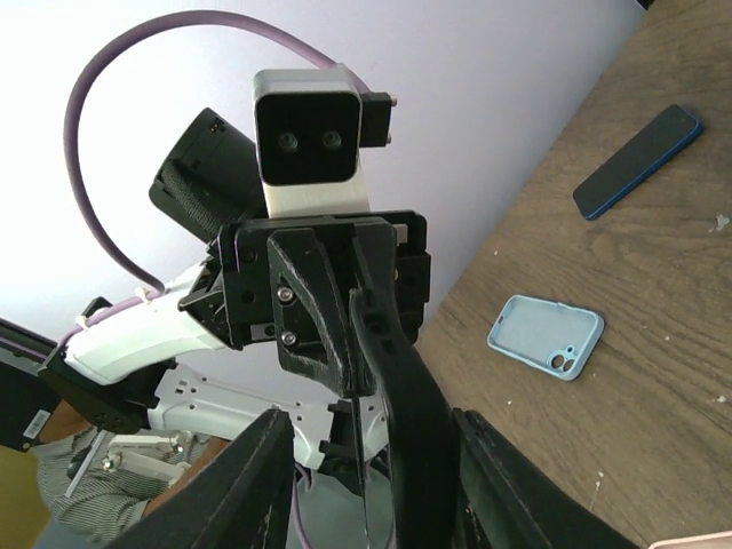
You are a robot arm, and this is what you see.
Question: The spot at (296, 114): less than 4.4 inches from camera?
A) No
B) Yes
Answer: A

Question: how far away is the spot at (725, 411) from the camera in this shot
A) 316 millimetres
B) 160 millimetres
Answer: A

